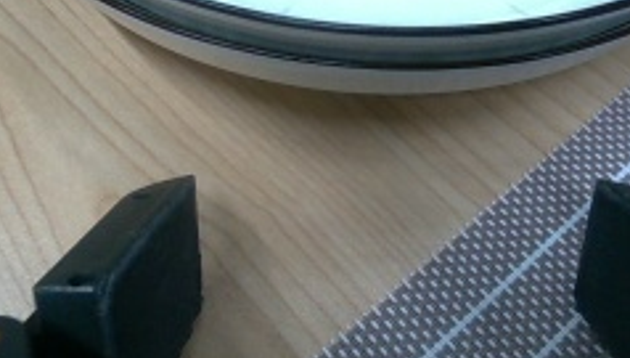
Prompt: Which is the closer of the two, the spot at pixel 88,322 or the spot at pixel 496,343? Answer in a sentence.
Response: Of the spot at pixel 88,322 and the spot at pixel 496,343, the one in front from the camera's view is the spot at pixel 88,322.

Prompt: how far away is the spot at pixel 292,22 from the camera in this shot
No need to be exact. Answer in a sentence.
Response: The estimated depth of the spot at pixel 292,22 from the camera is 8 cm.

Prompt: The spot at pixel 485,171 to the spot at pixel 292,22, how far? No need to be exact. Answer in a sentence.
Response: A string stretched from the spot at pixel 485,171 to the spot at pixel 292,22 would measure 5 cm.

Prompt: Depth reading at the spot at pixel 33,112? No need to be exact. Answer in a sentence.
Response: The z-distance from the camera to the spot at pixel 33,112 is 13 cm.

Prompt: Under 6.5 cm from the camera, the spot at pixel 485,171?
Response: Nope

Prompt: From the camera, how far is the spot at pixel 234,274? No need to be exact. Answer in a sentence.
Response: By my estimate, the spot at pixel 234,274 is 11 cm from the camera.

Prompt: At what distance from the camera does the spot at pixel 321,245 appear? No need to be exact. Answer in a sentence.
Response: The spot at pixel 321,245 lies at roughly 11 cm from the camera.

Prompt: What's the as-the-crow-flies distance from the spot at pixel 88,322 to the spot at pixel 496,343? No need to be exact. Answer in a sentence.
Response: distance from the spot at pixel 88,322 to the spot at pixel 496,343 is roughly 7 cm

